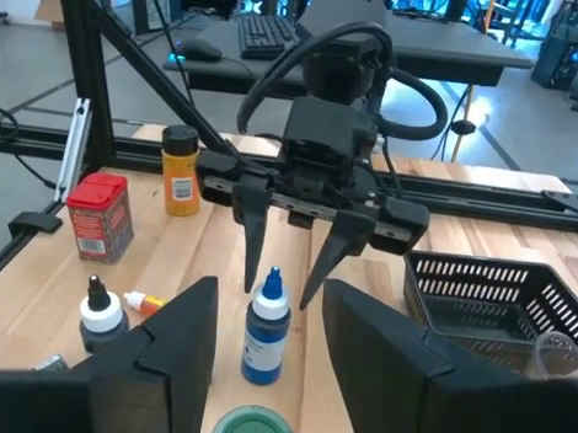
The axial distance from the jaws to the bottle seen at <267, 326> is 157 mm.
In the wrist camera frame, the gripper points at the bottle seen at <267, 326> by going down.
